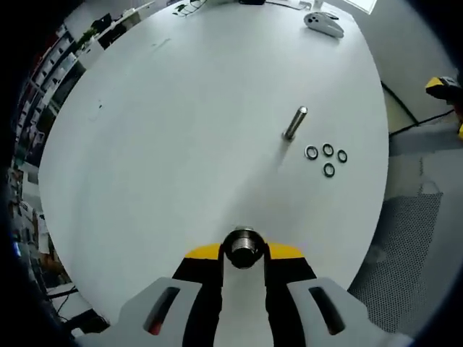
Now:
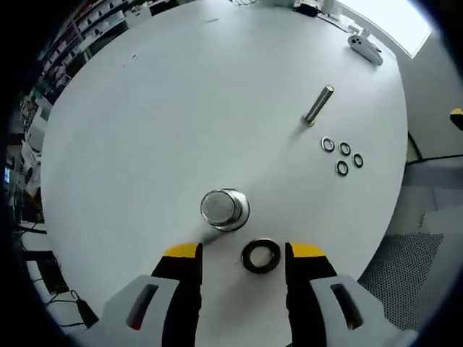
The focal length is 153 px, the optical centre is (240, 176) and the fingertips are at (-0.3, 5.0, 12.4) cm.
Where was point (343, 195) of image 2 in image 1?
[333, 194]
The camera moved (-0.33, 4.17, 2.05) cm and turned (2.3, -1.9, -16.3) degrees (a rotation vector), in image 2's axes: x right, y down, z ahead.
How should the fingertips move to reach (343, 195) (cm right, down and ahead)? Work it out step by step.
In image 1: (333, 194)
Lens distortion: too large to triangulate
Depth: about 14.5 cm
Right of the camera: about 11.6 cm
Down from the camera: about 2.2 cm
Offset = (right, down, depth) - fingertips = (11.6, 2.2, 14.5) - (-0.3, 5.0, 12.4) = (11.9, -2.8, 2.1) cm
Between the fingers? no
